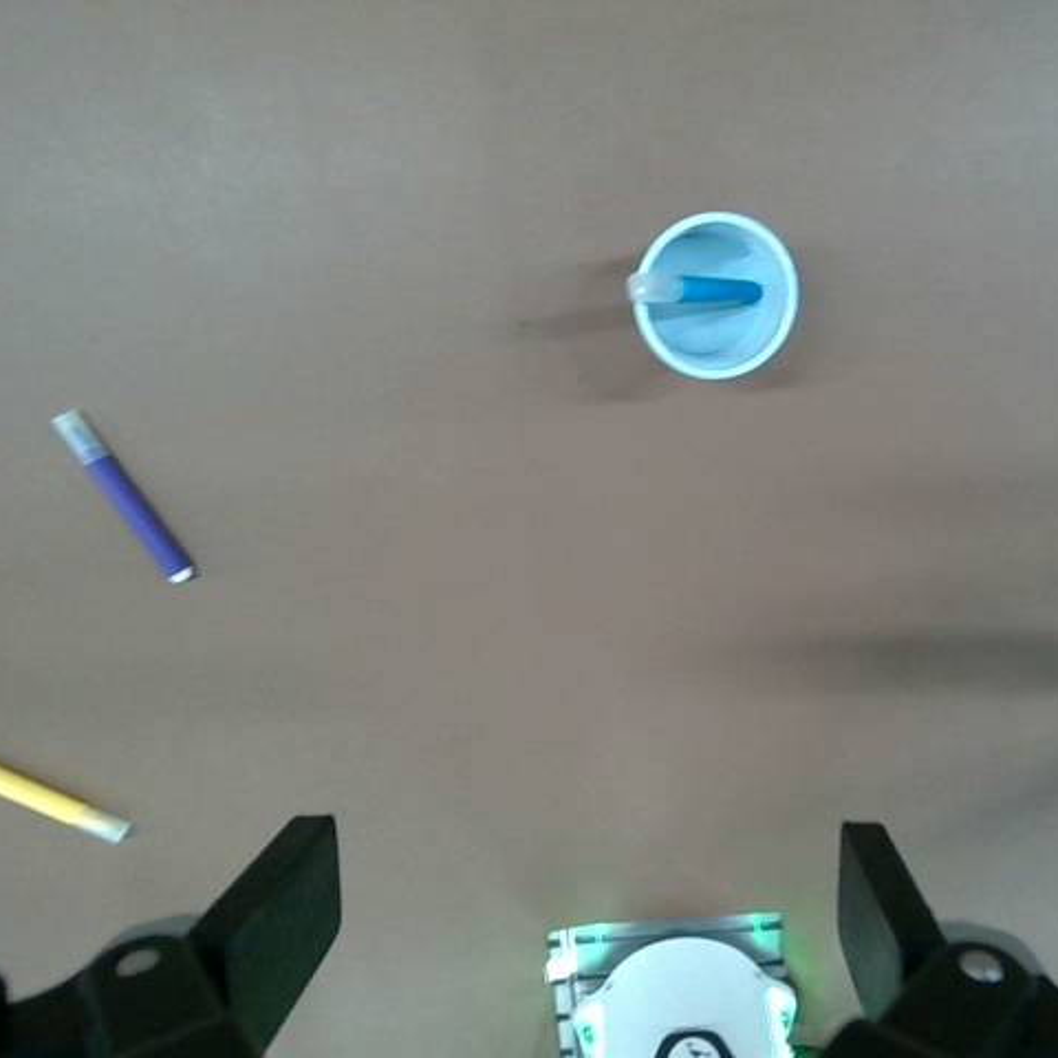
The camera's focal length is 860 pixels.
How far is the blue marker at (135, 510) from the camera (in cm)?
56.5
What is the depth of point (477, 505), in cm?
60.1
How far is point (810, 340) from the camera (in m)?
0.58
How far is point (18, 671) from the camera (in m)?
0.62
